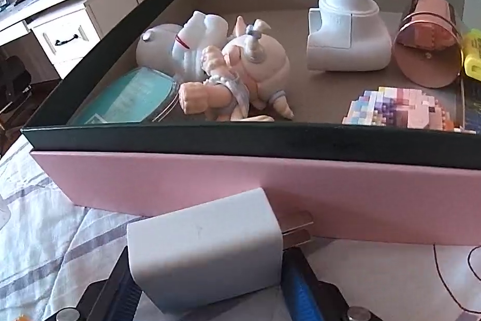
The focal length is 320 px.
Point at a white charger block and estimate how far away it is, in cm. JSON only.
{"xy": [220, 249], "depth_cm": 9.5}
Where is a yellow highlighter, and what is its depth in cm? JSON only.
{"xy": [474, 57], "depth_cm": 12.1}
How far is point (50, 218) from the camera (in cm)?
16.9
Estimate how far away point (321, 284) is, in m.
0.090
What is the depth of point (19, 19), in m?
0.917
